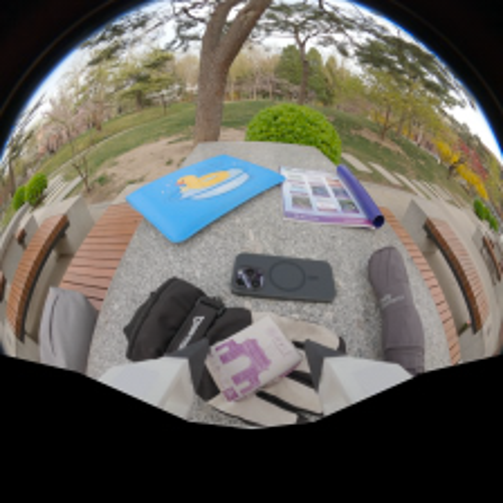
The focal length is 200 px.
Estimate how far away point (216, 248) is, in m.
0.315
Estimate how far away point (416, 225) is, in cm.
137.8
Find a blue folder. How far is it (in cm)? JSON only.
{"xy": [180, 203], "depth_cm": 36.1}
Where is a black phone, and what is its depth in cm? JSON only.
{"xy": [268, 277], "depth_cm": 26.7}
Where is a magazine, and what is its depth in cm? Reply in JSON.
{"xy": [337, 198], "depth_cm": 44.3}
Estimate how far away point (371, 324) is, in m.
0.222
